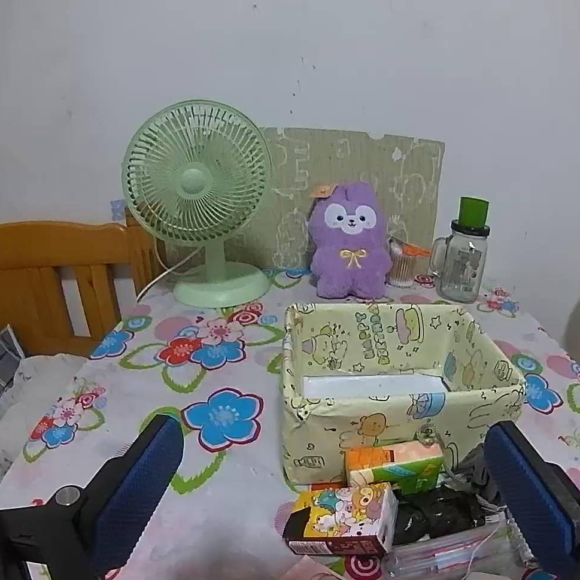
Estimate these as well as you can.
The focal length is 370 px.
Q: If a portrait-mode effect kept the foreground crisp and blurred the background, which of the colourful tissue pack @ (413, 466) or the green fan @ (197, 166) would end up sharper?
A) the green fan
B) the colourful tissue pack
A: B) the colourful tissue pack
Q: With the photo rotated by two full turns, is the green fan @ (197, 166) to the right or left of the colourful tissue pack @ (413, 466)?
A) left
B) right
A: A) left
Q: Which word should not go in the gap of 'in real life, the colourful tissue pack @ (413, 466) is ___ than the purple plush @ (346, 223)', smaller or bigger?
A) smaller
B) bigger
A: B) bigger
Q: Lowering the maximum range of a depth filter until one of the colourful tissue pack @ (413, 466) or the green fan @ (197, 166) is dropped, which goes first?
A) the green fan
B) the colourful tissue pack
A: A) the green fan
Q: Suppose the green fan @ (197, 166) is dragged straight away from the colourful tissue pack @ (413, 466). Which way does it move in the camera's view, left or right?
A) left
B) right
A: A) left
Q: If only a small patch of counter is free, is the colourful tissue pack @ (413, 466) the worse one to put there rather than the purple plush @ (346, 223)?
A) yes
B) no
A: B) no
